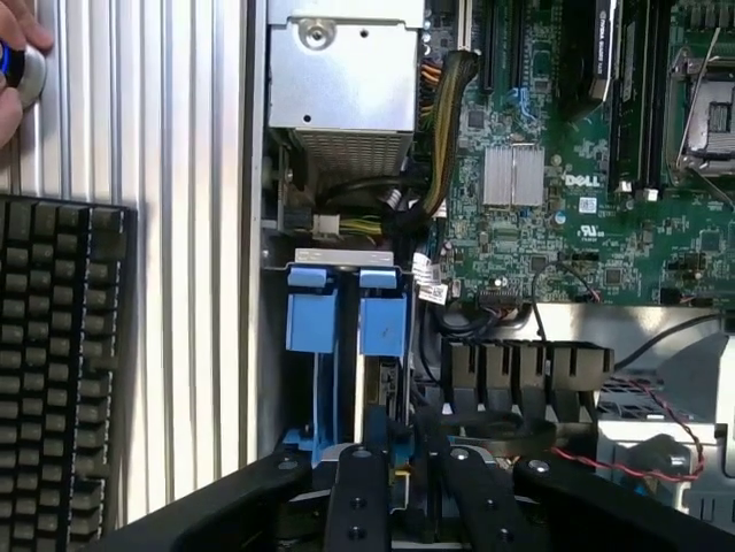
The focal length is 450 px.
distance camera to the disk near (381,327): 206 millimetres
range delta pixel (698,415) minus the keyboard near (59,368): -54 millimetres
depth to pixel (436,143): 262 millimetres
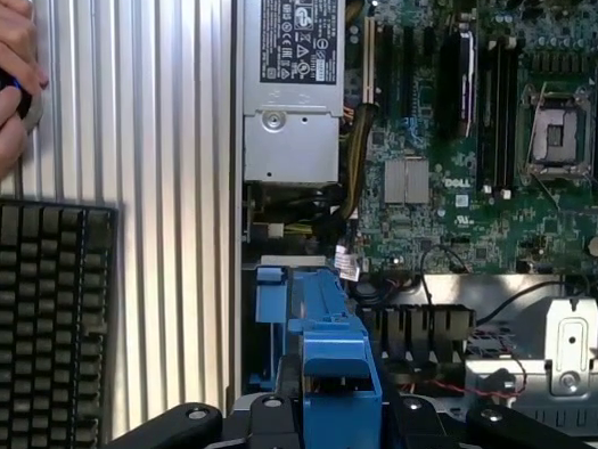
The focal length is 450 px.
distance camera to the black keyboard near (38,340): 428 millimetres
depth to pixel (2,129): 408 millimetres
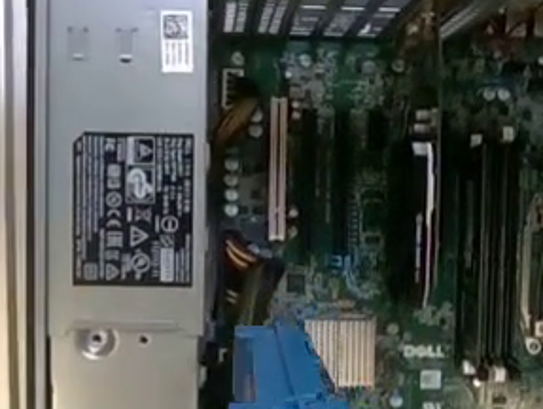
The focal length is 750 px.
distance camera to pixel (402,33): 445 millimetres
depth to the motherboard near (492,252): 472 millimetres
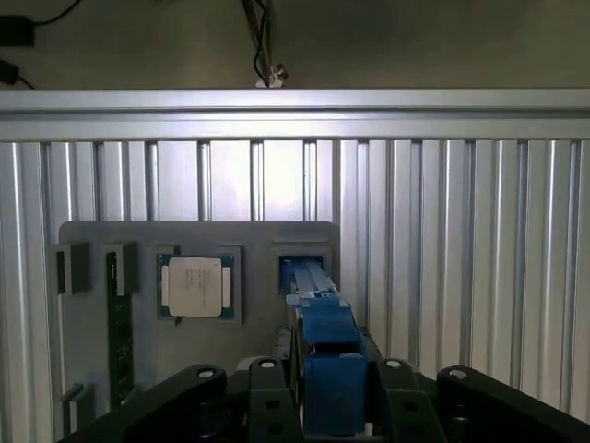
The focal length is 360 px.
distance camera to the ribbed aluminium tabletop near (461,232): 273 millimetres
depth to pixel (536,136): 268 millimetres
